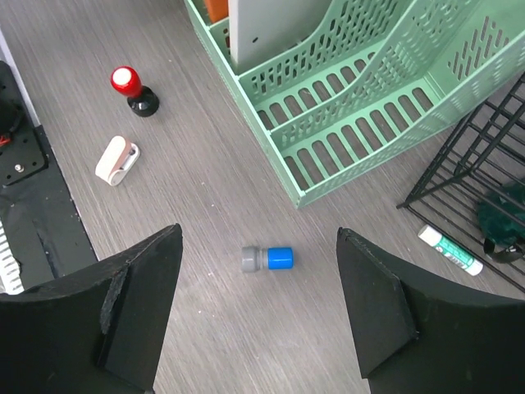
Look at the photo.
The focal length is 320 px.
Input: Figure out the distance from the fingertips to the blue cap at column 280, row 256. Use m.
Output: 0.254 m
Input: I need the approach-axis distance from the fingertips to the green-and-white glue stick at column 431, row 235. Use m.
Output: 0.138 m
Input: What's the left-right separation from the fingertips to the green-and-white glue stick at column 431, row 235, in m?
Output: 0.212 m to the right
